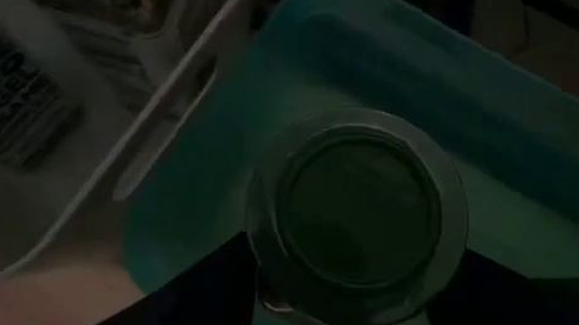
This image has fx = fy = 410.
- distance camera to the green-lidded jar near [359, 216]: 8.1cm
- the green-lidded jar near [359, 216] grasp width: 4.4cm
